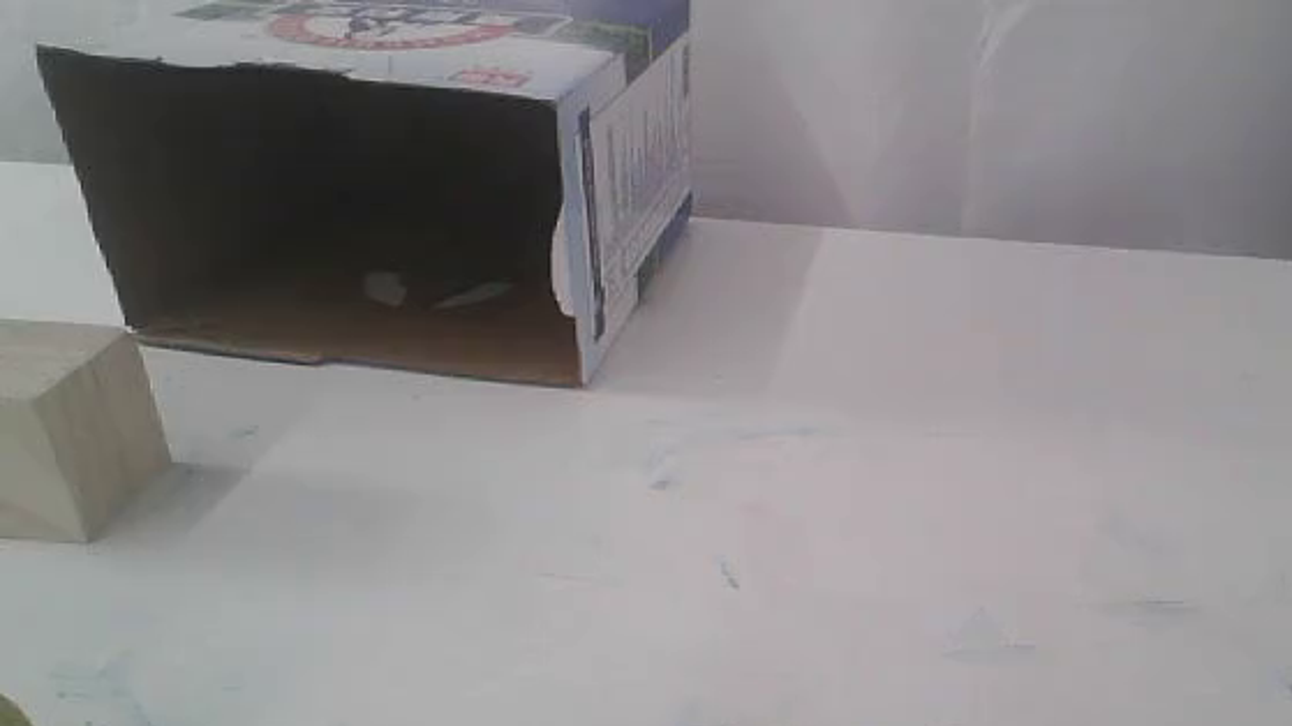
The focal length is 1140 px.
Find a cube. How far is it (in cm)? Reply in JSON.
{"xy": [72, 424], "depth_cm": 43.5}
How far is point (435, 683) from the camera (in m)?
0.38
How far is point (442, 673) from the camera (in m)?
0.39
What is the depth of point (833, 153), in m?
0.80
